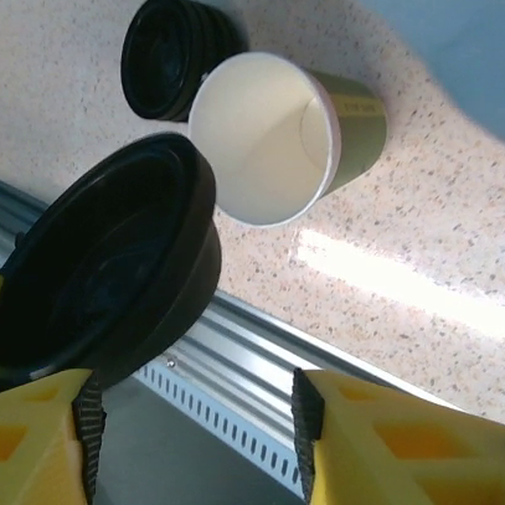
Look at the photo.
Making a collage where they overlap and the real depth order is kept, which of the paper cup at pixel 284,133 or the black lid at pixel 114,272 goes behind? The paper cup.
Moving the center of a region of interest from the paper cup at pixel 284,133 over to the black lid at pixel 114,272, is the horizontal move to the left or right? Left.
Suppose a tracker confused the two and placed the paper cup at pixel 284,133 at the black lid at pixel 114,272's location. In the image, is its error toward the left or right? Left.
In a Cartesian frame with y pointing up over the image, would subtracting the y of the black lid at pixel 114,272 from the y of the paper cup at pixel 284,133 give a positive or negative number? Positive.
